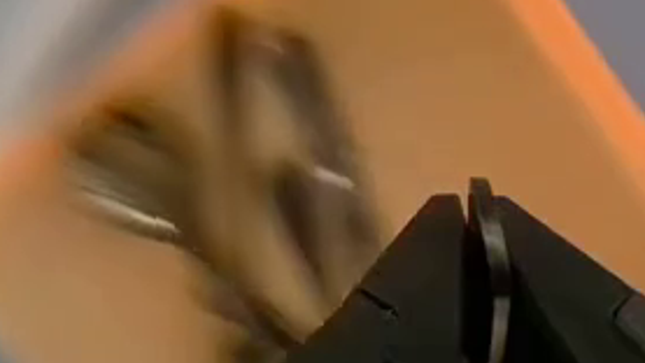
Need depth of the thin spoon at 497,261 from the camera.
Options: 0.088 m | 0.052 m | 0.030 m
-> 0.088 m
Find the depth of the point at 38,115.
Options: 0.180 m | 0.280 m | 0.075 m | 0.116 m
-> 0.280 m
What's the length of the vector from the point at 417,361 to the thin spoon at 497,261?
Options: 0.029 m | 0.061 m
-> 0.029 m
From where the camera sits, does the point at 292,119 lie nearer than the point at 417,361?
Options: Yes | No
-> No
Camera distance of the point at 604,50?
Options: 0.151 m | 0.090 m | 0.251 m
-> 0.251 m
